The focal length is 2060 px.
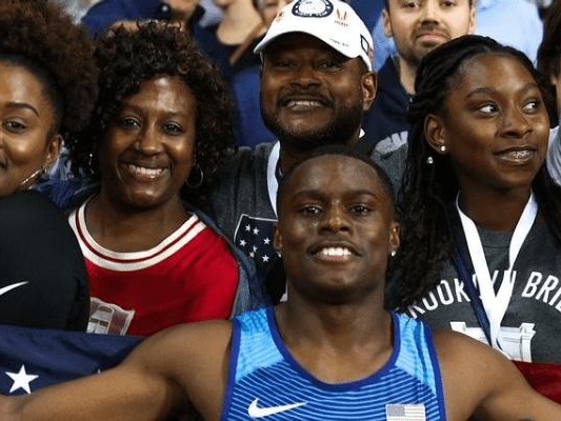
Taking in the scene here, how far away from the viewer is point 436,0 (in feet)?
26.6

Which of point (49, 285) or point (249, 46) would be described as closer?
point (49, 285)

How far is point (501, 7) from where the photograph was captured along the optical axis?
882 centimetres

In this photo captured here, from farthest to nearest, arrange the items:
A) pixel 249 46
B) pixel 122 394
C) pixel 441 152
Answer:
pixel 249 46, pixel 441 152, pixel 122 394

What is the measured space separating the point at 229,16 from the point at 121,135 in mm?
2504

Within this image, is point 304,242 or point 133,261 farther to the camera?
point 133,261

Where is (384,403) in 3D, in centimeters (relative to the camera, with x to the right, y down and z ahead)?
(25, 46, 494)

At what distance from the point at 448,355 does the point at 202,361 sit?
61 cm

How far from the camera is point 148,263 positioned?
6383 millimetres

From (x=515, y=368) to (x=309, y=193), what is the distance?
69 cm

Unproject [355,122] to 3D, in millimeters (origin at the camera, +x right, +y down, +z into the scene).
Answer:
(246, -289, 6779)

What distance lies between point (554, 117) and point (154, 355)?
2559 mm

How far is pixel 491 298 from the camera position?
18.7 feet

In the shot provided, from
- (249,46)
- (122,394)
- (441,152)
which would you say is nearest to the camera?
(122,394)

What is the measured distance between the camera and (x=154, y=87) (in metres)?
6.53

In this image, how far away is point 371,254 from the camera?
519 cm

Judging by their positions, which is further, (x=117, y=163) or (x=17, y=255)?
(x=117, y=163)

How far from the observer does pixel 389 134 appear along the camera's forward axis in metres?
7.80

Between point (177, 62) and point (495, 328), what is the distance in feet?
5.16

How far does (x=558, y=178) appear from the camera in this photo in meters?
6.10

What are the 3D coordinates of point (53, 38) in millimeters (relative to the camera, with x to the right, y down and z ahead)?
(-650, -492, 5893)

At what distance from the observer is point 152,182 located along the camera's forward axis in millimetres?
6457

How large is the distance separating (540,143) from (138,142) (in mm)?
1310
